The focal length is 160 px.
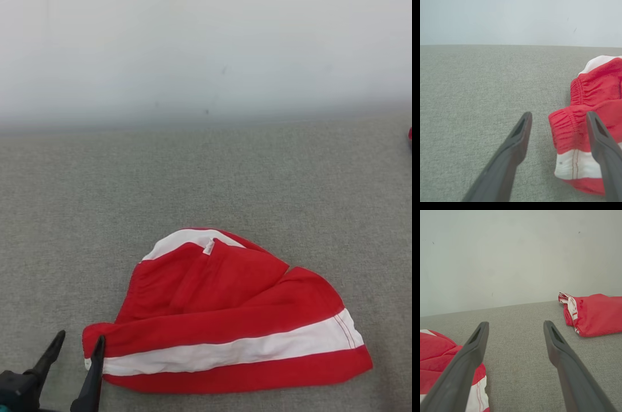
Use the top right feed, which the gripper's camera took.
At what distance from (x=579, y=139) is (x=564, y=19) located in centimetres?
53.2

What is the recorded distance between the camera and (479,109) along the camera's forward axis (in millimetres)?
206

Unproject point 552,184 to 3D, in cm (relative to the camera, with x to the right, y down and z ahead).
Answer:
(2.9, 7.8, 13.5)

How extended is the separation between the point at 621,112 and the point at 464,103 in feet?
0.606

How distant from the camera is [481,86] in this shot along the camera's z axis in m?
0.241

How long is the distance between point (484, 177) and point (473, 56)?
0.291 metres

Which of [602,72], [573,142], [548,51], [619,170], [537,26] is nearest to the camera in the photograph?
[619,170]

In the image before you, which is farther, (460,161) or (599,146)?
(460,161)

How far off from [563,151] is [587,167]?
0.023 metres

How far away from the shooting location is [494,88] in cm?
23.6

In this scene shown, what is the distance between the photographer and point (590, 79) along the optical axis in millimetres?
181

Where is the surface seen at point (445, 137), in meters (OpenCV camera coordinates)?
(-0.078, 0.039, 0.180)

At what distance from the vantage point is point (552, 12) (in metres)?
0.510

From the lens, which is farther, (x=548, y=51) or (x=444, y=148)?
(x=548, y=51)

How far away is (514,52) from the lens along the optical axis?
1.116 ft

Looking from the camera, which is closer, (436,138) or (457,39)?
(436,138)

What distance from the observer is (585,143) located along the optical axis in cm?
10.4

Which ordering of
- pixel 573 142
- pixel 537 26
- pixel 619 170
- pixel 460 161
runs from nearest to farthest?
pixel 619 170, pixel 573 142, pixel 460 161, pixel 537 26

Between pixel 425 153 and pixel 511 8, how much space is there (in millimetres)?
481

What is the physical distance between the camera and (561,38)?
561mm

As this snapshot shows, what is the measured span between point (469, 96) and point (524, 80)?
0.266 feet

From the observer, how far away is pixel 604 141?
71 millimetres

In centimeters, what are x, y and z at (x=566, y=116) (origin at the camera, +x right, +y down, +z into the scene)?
(3.3, 1.1, 10.8)
